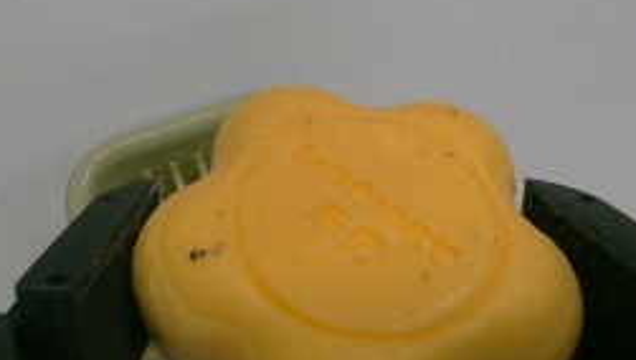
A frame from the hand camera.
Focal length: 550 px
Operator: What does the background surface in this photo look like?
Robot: It is a plain, pale grey surface.
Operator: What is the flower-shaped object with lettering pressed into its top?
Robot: It looks like a bar of soap.
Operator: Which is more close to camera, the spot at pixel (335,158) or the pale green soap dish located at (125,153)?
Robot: spot at pixel (335,158)
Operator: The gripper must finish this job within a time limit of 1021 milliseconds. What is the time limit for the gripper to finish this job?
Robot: The time limit is 1021 milliseconds.
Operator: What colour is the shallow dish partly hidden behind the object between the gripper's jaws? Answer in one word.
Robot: Green
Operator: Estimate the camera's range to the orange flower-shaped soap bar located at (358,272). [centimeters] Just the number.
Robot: 6.8
